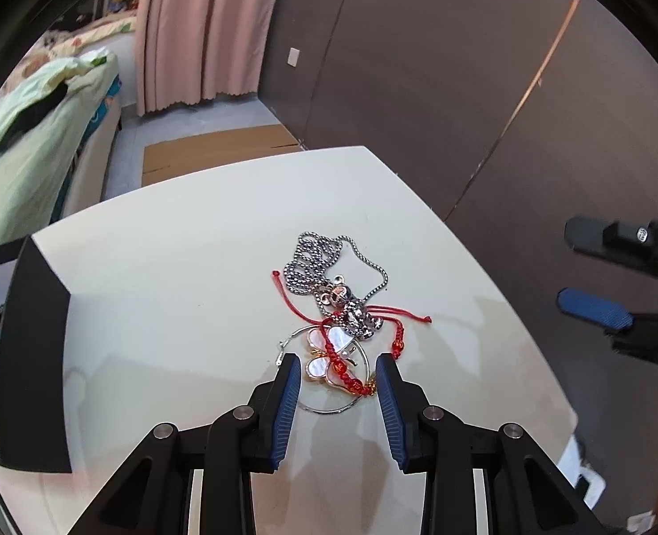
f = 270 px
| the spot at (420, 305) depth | 7.1 in |
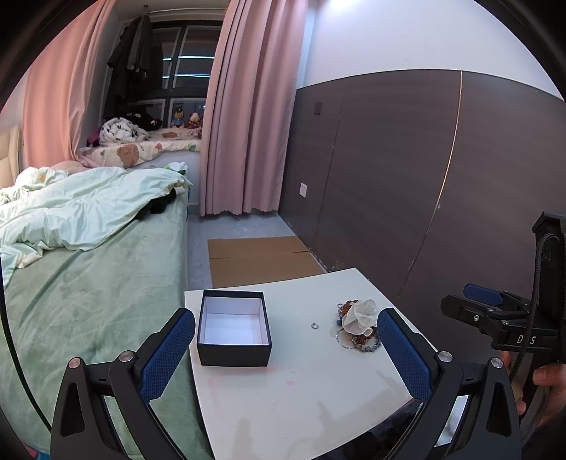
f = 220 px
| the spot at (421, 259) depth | 28.7 in |
